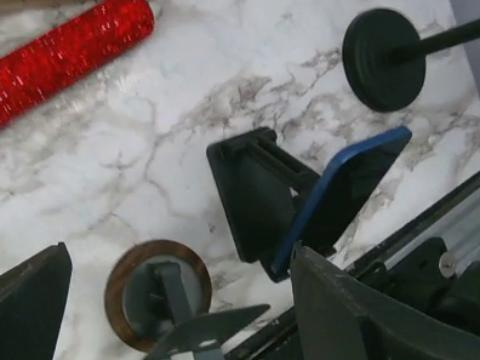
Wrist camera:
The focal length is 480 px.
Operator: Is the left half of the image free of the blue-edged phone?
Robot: yes
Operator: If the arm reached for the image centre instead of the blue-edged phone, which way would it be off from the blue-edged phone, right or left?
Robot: left
